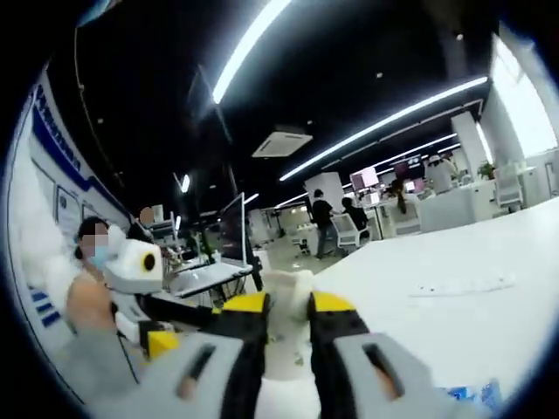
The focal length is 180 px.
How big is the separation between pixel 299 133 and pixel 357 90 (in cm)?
132.0

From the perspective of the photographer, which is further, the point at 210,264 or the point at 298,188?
the point at 298,188

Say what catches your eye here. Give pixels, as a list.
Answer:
- bare bench [455,315]

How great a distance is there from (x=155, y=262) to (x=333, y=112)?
3.422 m

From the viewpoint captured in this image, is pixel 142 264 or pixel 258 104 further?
pixel 258 104

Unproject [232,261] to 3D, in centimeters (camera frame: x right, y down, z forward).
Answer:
(-20.7, 18.6, 65.7)

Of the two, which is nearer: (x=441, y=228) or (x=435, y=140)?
(x=441, y=228)

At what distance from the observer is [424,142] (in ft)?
13.432

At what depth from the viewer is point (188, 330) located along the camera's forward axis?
0.587ft

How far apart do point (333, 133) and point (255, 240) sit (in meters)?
3.520

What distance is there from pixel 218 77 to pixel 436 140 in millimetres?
5814

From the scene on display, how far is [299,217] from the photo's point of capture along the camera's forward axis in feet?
17.128

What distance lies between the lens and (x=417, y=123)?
140.04 inches

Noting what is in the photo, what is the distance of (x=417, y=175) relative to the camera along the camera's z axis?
2.559 metres

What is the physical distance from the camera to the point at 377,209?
3.505 meters

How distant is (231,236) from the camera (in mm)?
665

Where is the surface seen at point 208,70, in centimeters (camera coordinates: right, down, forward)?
(-90.3, -162.5, 147.0)

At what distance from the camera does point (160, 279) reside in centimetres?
18.1
